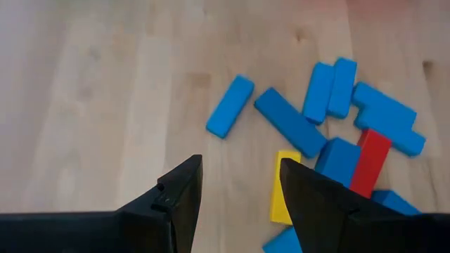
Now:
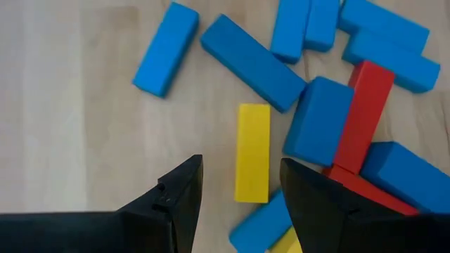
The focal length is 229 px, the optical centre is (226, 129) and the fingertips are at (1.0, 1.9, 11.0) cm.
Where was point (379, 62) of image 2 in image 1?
[380, 130]
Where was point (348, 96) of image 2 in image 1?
[356, 152]
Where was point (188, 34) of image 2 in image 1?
[246, 97]
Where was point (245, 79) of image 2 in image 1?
[283, 132]
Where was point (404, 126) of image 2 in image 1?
[400, 181]
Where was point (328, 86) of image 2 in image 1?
[342, 144]
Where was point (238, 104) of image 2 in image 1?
[277, 150]
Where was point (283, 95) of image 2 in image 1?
[309, 145]
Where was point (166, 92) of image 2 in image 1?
[226, 135]
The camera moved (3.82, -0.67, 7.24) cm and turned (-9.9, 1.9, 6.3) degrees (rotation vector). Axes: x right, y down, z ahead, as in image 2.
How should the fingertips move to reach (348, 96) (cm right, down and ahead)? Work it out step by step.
Same point in image 1: (356, 152)
Lens distortion: small
With the camera's turn undone = (356, 152) rotated by (9.9, -1.9, -6.3) degrees = (346, 99)
Parallax in y = 99 - 96 = 3 px, too small to triangulate
Estimated depth: about 16.2 cm
Right of the camera = (x - centre x) * depth / focal length = (348 - 226) * 16.2 / 229 = 8.6 cm
Down from the camera = (y - centre y) * depth / focal length = (96 - 129) * 16.2 / 229 = -2.3 cm
Offset = (right, down, depth) - fingertips = (8.6, -2.3, 16.2) - (1.0, 1.9, 11.0) = (7.6, -4.2, 5.2) cm
Would the fingertips close on that exact spot? no
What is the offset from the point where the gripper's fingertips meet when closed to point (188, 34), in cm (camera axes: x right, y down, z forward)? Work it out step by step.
Same point in image 1: (246, 97)
Lens distortion: small
With the camera's turn undone = (246, 97) rotated by (9.9, -1.9, -6.3) degrees = (233, 54)
Parallax in x = 233 - 188 = 45 px
Pixels from centre = 233 - 226 = 7 px
Depth = (focal length * move right - pixels from centre * move ahead) / parallax = (229 * 3.82 - 7 * 7.24) / 45 = (874.78 - 50.68) / 45 = 824.1 / 45 = 18.3 cm
Right of the camera = (x - centre x) * depth / focal length = (188 - 226) * 18.3 / 229 = -3.0 cm
Down from the camera = (y - centre y) * depth / focal length = (34 - 129) * 18.3 / 229 = -7.6 cm
Offset = (right, down, depth) - fingertips = (-3.0, -7.6, 18.3) - (1.0, 1.9, 11.0) = (-4.0, -9.5, 7.3) cm
Would the fingertips close on that exact spot? no
